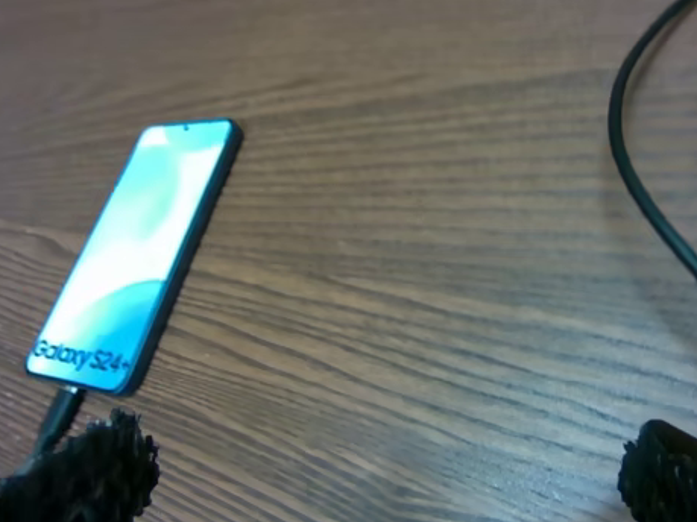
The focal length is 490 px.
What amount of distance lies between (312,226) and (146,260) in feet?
0.298

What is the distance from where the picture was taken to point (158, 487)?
0.209m

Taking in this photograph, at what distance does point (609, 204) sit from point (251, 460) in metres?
0.172

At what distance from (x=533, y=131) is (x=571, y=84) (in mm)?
30

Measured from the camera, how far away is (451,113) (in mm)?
235

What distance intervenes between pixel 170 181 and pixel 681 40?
263mm

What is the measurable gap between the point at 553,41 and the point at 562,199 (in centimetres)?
9.1

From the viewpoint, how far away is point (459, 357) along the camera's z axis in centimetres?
18.0

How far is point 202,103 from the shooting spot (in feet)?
1.062

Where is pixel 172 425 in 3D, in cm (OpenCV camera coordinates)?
(-7.5, 7.1, 22.1)

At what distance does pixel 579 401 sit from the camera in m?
0.156

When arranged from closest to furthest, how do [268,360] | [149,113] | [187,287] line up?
[268,360], [187,287], [149,113]

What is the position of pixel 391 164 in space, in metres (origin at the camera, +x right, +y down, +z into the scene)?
(0.021, -0.046, 0.236)

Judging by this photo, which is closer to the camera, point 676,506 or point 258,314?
point 676,506

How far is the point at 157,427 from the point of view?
0.224m

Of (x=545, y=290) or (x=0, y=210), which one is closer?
(x=545, y=290)

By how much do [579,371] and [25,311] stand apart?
0.974ft

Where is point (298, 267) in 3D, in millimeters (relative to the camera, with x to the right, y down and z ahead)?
(-22, 3, 231)

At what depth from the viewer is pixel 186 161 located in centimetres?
28.8

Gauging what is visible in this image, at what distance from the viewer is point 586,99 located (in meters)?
0.208

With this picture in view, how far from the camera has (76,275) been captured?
282 millimetres

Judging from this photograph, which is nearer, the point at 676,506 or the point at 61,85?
the point at 676,506

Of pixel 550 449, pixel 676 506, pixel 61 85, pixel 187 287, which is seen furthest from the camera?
pixel 61 85
